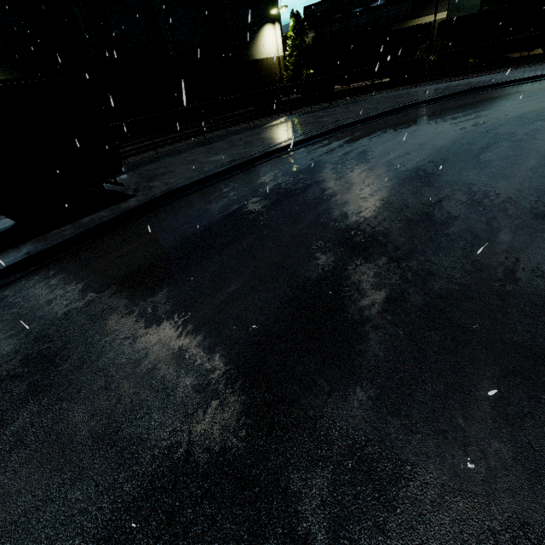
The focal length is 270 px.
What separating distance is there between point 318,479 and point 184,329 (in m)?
2.77

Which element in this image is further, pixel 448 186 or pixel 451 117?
pixel 451 117

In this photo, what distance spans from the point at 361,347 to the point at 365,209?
4.16m

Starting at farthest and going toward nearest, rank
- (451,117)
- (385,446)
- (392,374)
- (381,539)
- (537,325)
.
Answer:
1. (451,117)
2. (537,325)
3. (392,374)
4. (385,446)
5. (381,539)

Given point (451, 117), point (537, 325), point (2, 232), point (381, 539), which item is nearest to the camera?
point (381, 539)

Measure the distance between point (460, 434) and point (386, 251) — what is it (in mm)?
3212

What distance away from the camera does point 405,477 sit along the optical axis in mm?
2373

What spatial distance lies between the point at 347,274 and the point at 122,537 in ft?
13.8

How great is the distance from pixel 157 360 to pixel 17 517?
1.86 meters

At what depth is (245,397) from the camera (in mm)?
3215

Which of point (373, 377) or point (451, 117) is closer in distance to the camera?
point (373, 377)

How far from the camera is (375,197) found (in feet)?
23.4

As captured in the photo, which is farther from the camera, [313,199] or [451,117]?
[451,117]

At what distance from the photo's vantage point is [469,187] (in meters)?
6.68

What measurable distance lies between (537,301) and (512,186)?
13.6ft

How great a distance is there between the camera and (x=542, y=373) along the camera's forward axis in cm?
289

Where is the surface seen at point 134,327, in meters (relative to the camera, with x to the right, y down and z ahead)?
(-2.30, 0.91, 4.54)

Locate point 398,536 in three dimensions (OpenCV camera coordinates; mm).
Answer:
(972, 2025, 2094)

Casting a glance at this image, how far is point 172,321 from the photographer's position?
450cm

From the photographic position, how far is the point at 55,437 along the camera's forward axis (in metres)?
3.20

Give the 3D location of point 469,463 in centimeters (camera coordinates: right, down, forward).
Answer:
(172, 167, 238)

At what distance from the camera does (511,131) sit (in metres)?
9.71

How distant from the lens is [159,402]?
3344 mm
